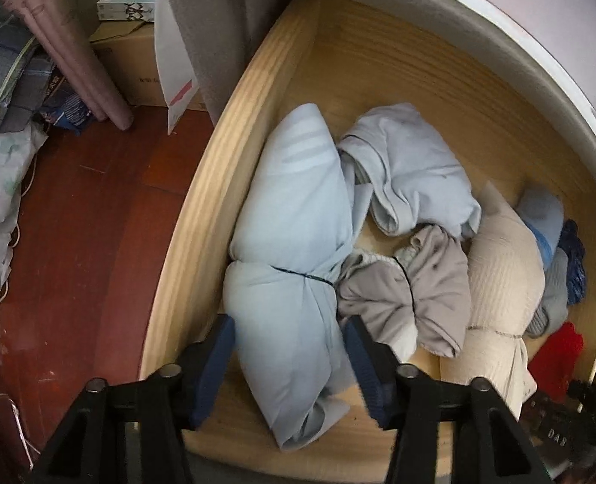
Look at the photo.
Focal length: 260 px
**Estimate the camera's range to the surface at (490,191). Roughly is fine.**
15 centimeters.

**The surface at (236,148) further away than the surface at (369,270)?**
No.

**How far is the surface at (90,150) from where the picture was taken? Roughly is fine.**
47 centimeters.

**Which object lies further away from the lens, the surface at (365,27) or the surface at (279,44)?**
The surface at (365,27).

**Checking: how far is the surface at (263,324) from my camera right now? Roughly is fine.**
11 centimeters.

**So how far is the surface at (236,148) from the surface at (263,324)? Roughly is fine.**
8 centimeters.

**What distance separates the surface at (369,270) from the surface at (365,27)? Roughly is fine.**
19 centimeters.

